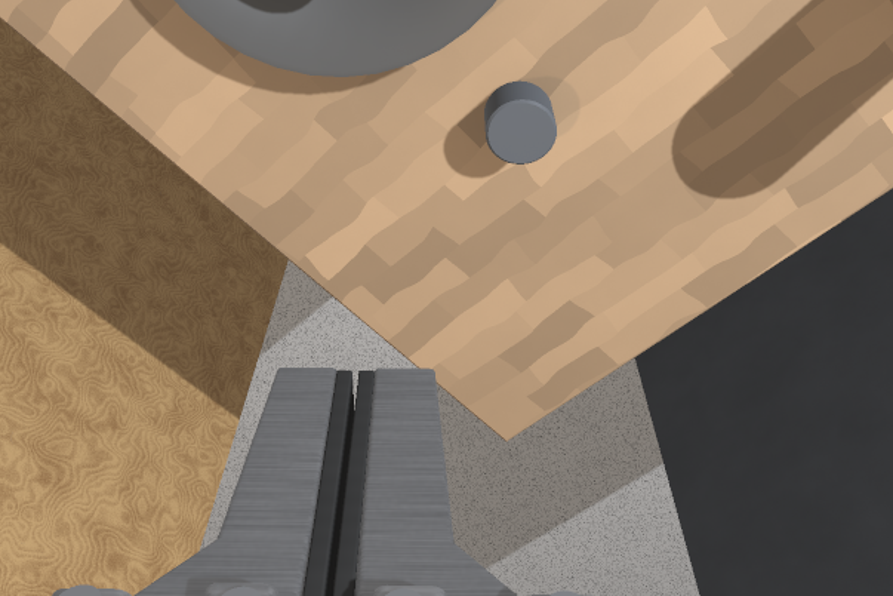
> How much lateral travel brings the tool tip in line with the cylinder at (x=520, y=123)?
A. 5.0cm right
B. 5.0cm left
A.
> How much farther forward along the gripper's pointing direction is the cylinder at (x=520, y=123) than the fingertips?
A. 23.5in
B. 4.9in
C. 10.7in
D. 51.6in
C.
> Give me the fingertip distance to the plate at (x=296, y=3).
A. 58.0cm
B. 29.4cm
B.
